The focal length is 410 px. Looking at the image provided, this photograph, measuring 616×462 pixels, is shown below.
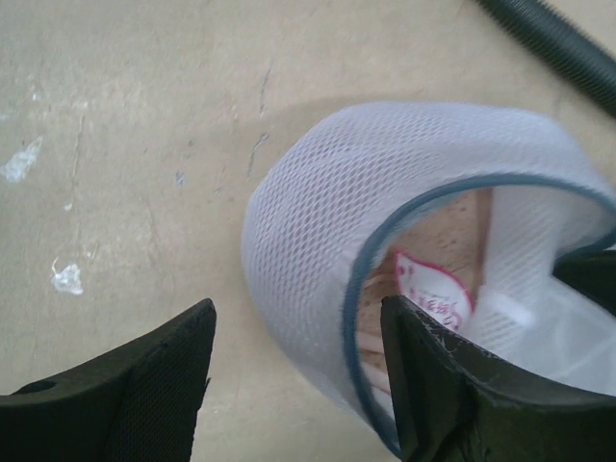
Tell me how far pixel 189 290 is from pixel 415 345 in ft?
0.559

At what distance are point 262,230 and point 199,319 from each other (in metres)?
0.072

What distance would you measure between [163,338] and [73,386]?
1.22 inches

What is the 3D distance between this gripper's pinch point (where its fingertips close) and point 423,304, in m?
0.095

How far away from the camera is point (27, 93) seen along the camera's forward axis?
238 millimetres

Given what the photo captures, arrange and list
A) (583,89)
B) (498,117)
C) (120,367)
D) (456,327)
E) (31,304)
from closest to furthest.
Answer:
1. (120,367)
2. (498,117)
3. (456,327)
4. (31,304)
5. (583,89)

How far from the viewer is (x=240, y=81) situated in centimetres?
25.3

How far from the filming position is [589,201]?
183mm

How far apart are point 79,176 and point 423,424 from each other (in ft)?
0.743

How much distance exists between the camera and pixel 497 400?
6.0cm

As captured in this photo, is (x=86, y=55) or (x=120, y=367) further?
(x=86, y=55)

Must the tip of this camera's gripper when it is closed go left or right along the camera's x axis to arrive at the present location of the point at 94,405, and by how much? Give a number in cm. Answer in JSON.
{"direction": "left", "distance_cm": 3.5}

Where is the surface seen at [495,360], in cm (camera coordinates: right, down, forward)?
(4.1, 2.8, 8.7)

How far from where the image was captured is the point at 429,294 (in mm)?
220

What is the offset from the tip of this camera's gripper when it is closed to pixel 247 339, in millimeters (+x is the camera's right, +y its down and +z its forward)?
(-36, 40, 105)

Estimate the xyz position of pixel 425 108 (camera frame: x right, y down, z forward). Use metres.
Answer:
(0.059, -0.061, 0.204)

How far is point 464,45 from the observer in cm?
27.2

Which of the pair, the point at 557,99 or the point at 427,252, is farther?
the point at 557,99

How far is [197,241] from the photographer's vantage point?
0.250 metres

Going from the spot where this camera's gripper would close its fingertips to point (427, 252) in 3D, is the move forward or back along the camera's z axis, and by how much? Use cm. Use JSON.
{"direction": "forward", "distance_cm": 7.7}

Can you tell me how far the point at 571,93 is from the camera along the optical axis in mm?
282

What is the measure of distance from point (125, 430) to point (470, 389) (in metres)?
0.065

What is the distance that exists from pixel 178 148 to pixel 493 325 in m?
0.201

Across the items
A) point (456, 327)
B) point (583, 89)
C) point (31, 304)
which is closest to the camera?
point (456, 327)

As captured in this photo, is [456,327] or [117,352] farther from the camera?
[456,327]

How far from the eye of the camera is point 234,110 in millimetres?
253

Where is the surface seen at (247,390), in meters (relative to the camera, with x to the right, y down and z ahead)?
(-0.037, 0.098, 0.254)
